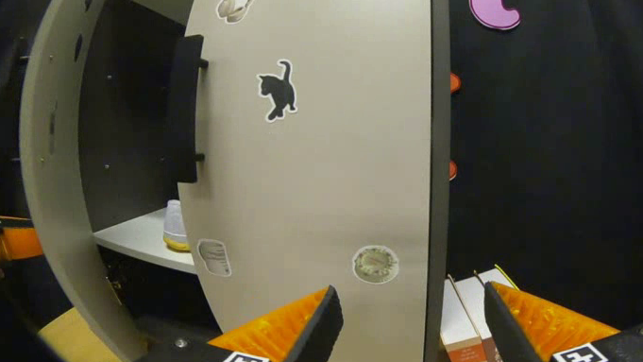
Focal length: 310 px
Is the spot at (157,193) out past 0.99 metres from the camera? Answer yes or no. no
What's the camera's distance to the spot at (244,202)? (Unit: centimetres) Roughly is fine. 27 centimetres
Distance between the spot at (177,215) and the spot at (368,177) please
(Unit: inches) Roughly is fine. 10 inches
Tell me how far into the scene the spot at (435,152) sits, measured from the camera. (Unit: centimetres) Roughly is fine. 23 centimetres
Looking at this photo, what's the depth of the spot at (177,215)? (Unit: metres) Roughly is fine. 0.35 metres
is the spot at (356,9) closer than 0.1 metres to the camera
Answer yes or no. no
